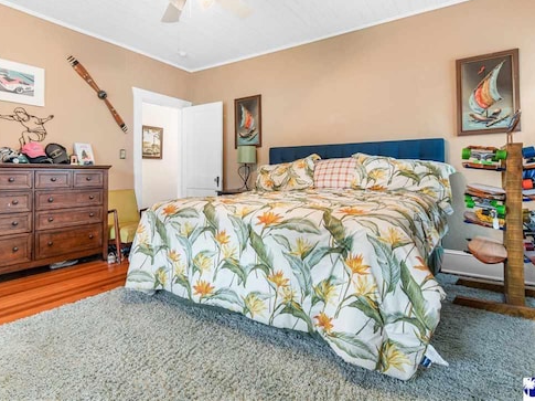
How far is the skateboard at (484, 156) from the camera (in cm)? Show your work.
Endpoints: (461, 156), (506, 159)
Real size: about 31.8 cm
Size in pixels = sqrt((506 - 461)^2 + (159 - 156)^2) = 45 px
Focal length: about 330 px
Depth = focal length * real size / size in pixels = 330 * 31.8 / 45 = 233.2 cm
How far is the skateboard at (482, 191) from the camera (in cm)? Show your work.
Endpoints: (465, 188), (505, 195)
Real size: about 28.6 cm
Size in pixels = sqrt((505 - 465)^2 + (195 - 188)^2) = 41 px
Depth = focal length * real size / size in pixels = 330 * 28.6 / 41 = 230.2 cm
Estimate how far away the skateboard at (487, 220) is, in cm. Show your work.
Endpoints: (463, 213), (505, 222)
Real size: about 29.8 cm
Size in pixels = sqrt((505 - 463)^2 + (222 - 213)^2) = 43 px
Depth = focal length * real size / size in pixels = 330 * 29.8 / 43 = 228.7 cm
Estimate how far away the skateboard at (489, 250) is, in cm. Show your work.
Endpoints: (467, 247), (507, 255)
Real size: about 28.5 cm
Size in pixels = sqrt((507 - 467)^2 + (255 - 247)^2) = 41 px
Depth = focal length * real size / size in pixels = 330 * 28.5 / 41 = 229.4 cm
